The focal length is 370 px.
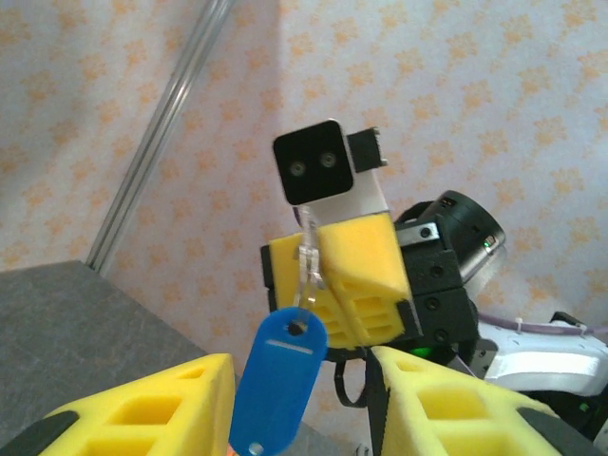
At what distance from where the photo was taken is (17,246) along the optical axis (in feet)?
2.269

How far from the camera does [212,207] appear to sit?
836mm

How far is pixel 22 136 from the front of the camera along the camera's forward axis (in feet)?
1.936

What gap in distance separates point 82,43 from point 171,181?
0.329m

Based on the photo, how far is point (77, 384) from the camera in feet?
1.804

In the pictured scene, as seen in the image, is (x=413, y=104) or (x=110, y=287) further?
(x=110, y=287)

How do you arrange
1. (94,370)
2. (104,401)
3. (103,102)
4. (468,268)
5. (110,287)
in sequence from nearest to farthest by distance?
(104,401), (468,268), (94,370), (103,102), (110,287)

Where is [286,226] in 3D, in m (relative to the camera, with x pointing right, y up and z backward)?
(-0.028, 0.005, -0.800)

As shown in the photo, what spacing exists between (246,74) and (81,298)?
0.571m

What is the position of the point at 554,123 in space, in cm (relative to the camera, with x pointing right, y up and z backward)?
(45.8, 19.0, -66.5)

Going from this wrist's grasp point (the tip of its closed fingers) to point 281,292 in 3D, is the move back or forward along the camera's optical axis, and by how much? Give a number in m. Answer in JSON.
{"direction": "forward", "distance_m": 0.045}

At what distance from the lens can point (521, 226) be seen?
69.0cm

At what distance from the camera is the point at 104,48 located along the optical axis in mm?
633

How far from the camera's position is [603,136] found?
2.123ft

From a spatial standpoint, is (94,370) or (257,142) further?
(257,142)

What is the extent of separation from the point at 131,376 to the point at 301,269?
0.626 m

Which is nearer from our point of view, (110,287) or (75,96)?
(75,96)

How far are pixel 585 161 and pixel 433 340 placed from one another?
0.682m

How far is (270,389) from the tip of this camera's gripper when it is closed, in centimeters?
1.9

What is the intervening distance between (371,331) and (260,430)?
0.194 ft

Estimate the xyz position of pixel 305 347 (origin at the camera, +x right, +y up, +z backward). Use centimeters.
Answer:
(0.2, -3.3, -10.4)

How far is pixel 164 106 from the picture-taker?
82.1cm

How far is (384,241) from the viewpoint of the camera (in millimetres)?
134

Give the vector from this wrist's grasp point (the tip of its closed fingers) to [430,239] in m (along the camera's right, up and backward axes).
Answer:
(0.067, 0.029, -0.101)

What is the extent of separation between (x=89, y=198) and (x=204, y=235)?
0.252 m

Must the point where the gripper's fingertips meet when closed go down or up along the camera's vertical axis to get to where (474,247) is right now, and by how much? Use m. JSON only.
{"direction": "up", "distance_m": 0.022}

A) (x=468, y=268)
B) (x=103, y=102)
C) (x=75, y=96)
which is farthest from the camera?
(x=103, y=102)
